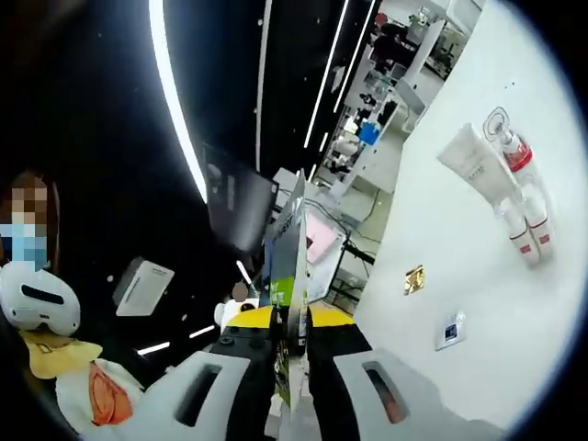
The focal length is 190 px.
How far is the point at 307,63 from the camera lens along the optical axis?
313.7 centimetres

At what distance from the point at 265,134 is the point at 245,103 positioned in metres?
1.078

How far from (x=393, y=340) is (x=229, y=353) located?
1.301 feet

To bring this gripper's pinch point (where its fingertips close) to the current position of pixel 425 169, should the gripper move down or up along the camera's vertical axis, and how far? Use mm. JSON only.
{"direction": "up", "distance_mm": 242}

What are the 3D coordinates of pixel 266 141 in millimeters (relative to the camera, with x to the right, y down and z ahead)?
(-491, -1704, 3874)

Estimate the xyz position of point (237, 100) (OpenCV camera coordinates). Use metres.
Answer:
(-0.794, -1.827, 2.463)

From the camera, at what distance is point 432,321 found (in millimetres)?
238

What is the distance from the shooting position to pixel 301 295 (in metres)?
0.108

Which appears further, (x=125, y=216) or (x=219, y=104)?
(x=219, y=104)

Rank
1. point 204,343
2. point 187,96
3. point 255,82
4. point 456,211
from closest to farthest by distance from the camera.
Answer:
point 456,211 < point 187,96 < point 255,82 < point 204,343

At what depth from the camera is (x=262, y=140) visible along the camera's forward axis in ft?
12.194

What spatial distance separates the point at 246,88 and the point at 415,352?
3.275 m

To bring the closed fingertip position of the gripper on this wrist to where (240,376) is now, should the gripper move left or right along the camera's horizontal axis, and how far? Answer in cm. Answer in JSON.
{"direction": "left", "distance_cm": 2.8}

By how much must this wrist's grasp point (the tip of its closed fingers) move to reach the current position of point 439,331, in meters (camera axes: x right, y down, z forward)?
(0.232, 0.123, 0.079)

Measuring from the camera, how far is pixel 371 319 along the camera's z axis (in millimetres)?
448

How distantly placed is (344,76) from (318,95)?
1178 millimetres

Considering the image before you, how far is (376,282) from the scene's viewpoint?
1.823 feet

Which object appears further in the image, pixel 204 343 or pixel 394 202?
pixel 204 343

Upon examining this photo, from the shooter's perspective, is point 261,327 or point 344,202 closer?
point 261,327

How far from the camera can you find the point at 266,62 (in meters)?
2.311

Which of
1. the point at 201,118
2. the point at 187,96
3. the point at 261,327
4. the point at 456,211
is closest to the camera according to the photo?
the point at 261,327

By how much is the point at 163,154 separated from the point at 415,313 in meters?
2.591

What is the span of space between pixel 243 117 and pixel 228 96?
1.846 feet

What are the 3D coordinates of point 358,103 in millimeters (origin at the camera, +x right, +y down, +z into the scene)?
(2008, -3443, 4674)

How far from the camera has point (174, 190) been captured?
2.350 m

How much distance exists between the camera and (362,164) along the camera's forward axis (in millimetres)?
2799

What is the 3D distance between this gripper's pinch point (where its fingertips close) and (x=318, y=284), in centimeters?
66.3
